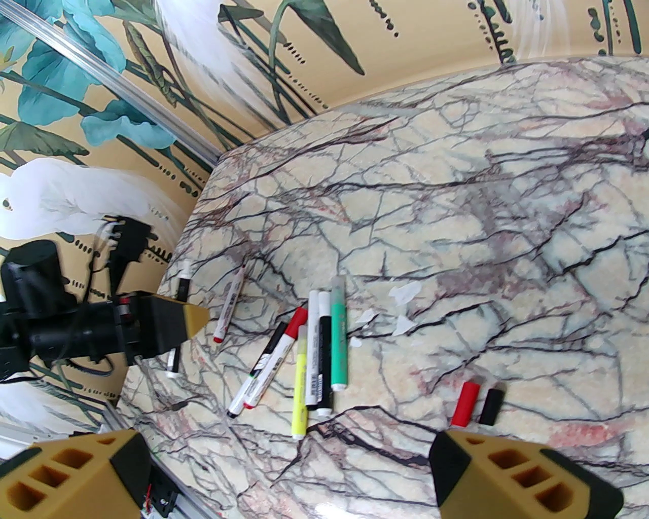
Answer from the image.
### How far to go forward till I'm level with the red cap at column 300, row 314 in meters? Digits only.
0.275

